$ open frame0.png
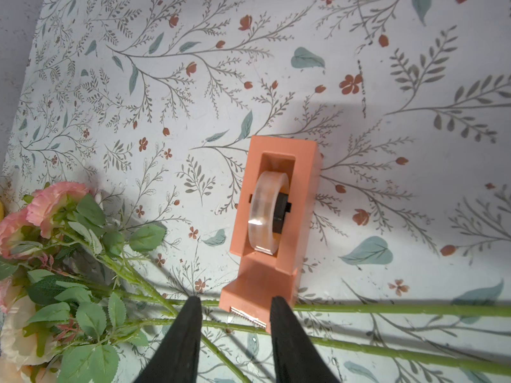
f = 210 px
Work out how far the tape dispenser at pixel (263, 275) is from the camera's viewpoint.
16.2cm
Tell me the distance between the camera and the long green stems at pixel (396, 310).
16.0cm
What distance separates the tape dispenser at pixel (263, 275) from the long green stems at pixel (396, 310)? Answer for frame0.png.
9.4cm
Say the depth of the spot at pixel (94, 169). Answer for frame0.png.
29.4cm
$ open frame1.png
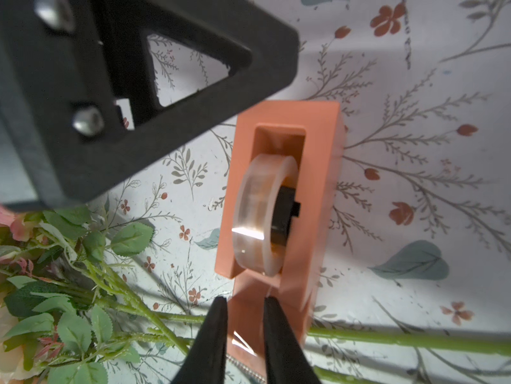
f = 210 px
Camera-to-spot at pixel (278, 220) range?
8.6cm
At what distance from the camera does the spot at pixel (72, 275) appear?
26.4cm
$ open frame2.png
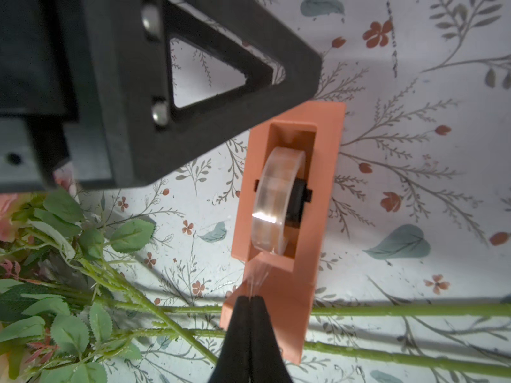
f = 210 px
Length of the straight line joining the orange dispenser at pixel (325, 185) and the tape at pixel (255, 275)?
6.8cm
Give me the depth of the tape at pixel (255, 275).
13.0cm
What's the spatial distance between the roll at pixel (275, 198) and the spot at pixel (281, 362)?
5.3cm
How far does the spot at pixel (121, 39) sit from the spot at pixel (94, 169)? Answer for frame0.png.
18.5cm
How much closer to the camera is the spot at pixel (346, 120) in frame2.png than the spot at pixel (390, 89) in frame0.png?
2.8cm
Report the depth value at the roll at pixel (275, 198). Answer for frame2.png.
9.3cm
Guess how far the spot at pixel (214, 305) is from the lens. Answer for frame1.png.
8.6cm
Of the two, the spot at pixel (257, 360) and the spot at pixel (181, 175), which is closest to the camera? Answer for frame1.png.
the spot at pixel (257, 360)
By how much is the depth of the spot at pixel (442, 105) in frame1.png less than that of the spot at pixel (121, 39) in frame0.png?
18.2cm
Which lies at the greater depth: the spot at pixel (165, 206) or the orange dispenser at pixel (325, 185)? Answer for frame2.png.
the spot at pixel (165, 206)
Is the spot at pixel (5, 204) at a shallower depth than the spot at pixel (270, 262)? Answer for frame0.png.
nope
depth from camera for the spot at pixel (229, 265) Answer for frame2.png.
17.6cm
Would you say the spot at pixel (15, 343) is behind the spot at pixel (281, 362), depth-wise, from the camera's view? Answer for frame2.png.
yep
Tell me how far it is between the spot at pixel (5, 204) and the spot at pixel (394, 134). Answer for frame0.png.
64.7cm
